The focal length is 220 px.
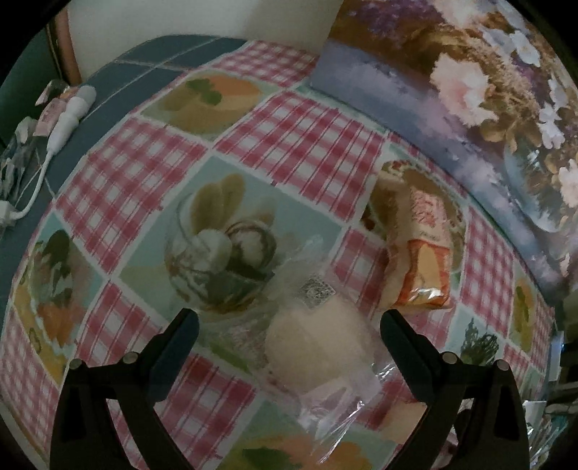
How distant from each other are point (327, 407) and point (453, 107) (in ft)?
0.92

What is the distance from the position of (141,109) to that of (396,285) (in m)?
0.29

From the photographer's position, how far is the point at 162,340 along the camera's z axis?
74mm

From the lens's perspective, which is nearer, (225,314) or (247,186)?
(225,314)

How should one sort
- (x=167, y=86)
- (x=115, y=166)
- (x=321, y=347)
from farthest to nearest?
(x=167, y=86) → (x=115, y=166) → (x=321, y=347)

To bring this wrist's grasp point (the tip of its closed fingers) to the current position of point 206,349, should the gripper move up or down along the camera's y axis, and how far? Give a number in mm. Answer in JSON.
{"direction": "down", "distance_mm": 25}

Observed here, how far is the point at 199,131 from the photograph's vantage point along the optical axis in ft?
0.55

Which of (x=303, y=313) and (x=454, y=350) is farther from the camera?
(x=454, y=350)

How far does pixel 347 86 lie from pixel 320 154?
4.28 inches

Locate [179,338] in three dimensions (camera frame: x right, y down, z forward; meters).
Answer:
(-0.047, 0.040, 0.083)

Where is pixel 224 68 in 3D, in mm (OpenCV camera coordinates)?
(-82, -232, 209)

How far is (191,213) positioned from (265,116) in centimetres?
11.7

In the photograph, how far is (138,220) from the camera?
133mm

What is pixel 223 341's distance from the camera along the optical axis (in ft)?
0.39

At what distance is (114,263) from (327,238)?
0.15 m

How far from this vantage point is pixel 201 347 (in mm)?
116

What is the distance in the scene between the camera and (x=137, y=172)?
145 mm

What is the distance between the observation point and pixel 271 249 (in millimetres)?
142

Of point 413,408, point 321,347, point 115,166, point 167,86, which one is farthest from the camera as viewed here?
point 167,86

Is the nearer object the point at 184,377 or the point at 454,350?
the point at 184,377

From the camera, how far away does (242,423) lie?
10.3cm

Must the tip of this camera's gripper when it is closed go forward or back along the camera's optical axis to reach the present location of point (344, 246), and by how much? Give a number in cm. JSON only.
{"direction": "forward", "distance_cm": 2.0}

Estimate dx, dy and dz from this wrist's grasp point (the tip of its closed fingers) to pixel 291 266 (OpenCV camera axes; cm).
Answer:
(0.3, -2.3, 0.9)

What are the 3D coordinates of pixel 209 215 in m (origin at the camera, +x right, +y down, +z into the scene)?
(-0.053, -0.022, 0.143)

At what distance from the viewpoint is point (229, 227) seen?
14.2 cm

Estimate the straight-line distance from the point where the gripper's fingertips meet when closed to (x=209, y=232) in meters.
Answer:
0.07

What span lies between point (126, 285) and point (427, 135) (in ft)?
1.02
